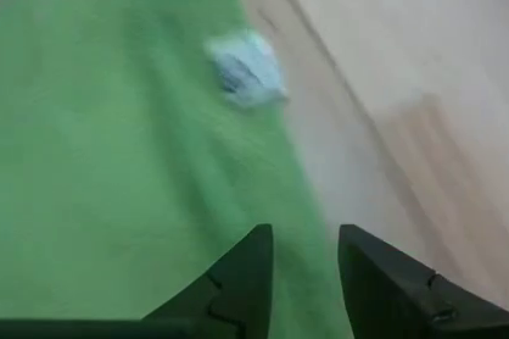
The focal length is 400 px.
- the white label - width (inches): 0.8
